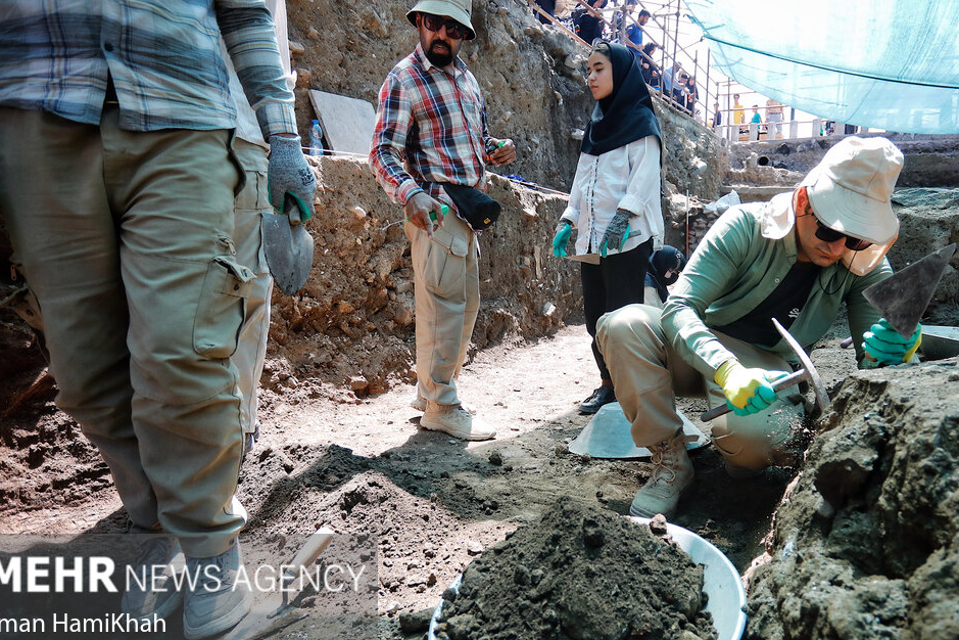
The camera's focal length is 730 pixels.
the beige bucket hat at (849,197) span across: 27 centimeters
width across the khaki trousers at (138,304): 40 centimeters
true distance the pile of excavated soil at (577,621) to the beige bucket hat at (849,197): 116 centimeters
